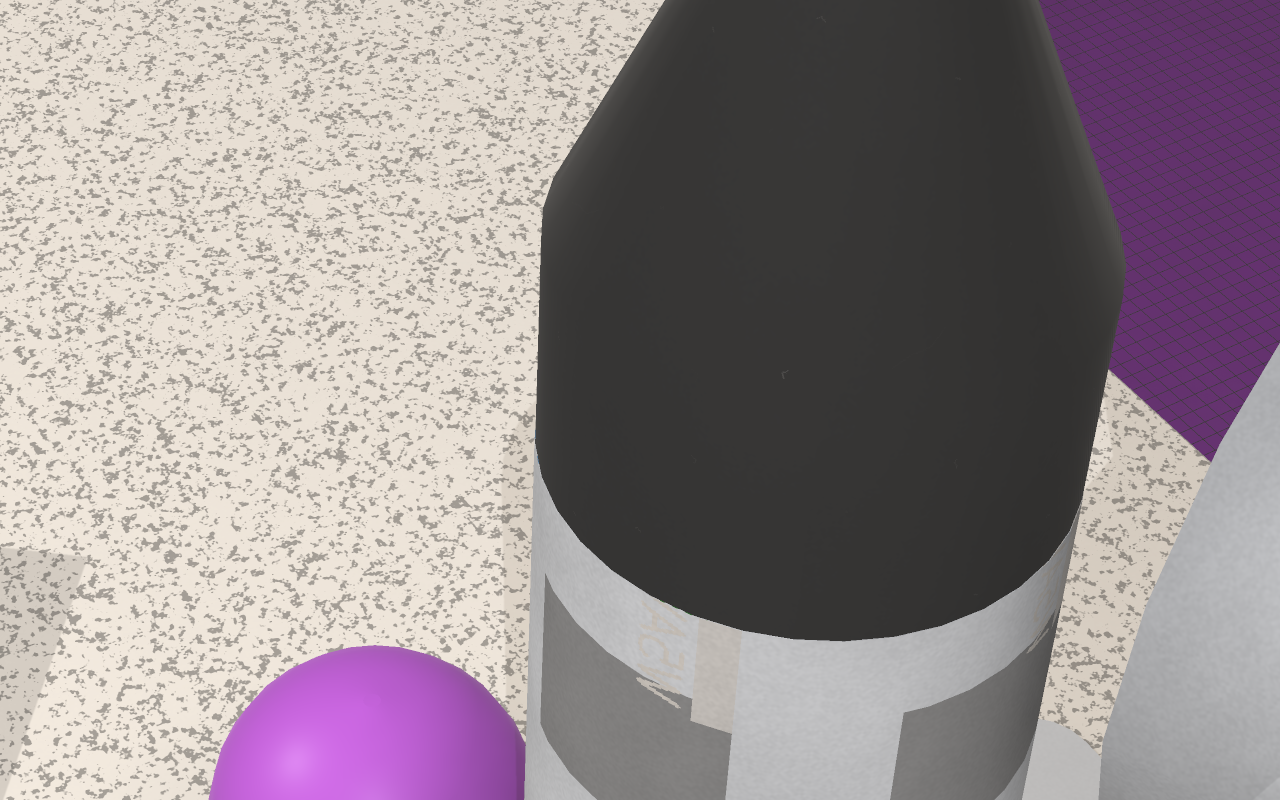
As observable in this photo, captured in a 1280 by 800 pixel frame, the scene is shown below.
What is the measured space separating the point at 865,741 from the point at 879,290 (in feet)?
0.242

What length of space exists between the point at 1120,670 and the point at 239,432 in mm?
188

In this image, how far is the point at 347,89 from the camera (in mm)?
716

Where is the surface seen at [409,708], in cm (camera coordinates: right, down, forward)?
(-3.8, 5.1, 49.9)

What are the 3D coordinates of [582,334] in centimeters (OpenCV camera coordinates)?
(-0.7, -0.8, 37.5)

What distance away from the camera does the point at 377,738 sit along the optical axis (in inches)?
19.45

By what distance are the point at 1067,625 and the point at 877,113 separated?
0.877 feet

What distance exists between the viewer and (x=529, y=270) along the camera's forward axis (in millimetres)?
670

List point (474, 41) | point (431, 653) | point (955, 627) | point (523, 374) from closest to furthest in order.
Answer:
point (955, 627) → point (431, 653) → point (523, 374) → point (474, 41)

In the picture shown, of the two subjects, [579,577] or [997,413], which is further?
[579,577]

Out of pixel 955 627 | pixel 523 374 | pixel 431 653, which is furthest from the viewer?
pixel 523 374

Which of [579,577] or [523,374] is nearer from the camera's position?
[579,577]

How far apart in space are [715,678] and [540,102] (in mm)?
341

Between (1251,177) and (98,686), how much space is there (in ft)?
5.323

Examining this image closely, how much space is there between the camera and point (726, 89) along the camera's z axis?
354 millimetres

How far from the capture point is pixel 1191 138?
2123 millimetres

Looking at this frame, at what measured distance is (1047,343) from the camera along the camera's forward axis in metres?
0.368

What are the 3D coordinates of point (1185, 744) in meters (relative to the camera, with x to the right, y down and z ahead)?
(0.072, 0.046, 0.397)

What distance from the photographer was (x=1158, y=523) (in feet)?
2.034

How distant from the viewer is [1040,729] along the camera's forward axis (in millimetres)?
576

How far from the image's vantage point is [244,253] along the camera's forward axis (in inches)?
26.39

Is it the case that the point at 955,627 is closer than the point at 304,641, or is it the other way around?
the point at 955,627

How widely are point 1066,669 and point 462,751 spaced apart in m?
0.145
